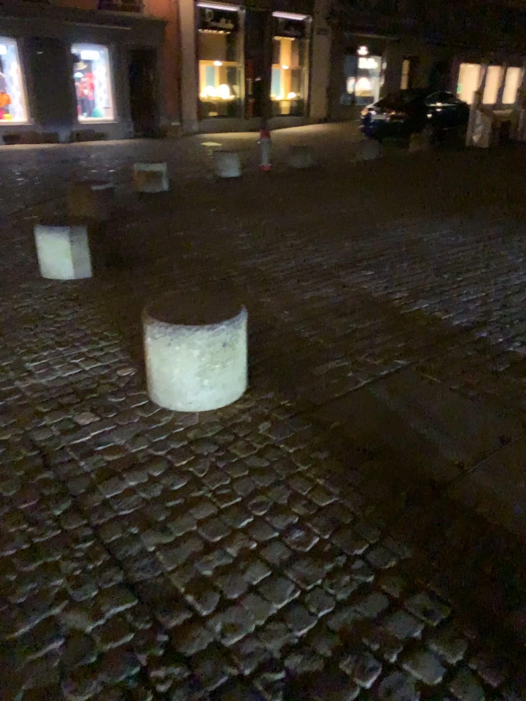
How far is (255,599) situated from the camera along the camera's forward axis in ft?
5.48

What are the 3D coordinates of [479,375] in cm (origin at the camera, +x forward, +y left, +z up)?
(293, -111, -16)

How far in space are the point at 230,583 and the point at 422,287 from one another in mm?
2973

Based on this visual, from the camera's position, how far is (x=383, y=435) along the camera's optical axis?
2449 mm

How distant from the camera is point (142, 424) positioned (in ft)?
8.28

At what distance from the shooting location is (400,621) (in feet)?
5.23

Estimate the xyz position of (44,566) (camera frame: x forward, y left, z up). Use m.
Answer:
(1.76, 0.67, -0.69)

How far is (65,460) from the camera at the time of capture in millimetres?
2283

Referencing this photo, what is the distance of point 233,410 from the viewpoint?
103 inches

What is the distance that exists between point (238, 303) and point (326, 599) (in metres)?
2.37

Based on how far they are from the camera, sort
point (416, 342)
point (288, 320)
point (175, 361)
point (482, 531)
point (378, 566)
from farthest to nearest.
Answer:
point (288, 320) > point (416, 342) > point (175, 361) > point (482, 531) > point (378, 566)

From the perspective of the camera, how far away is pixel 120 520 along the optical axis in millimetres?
1966

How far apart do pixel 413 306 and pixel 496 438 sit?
154 cm

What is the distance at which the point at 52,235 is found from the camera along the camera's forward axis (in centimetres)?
434

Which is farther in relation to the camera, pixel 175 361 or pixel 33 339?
pixel 33 339

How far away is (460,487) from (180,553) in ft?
3.40

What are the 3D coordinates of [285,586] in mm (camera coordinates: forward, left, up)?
(1714, -69, -724)

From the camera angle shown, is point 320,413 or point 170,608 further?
point 320,413

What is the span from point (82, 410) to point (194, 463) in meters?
0.68

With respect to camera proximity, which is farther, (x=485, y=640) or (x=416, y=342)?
(x=416, y=342)

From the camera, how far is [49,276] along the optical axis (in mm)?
4332

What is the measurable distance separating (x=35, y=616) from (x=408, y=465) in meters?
1.39

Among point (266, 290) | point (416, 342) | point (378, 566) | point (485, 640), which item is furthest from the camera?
point (266, 290)
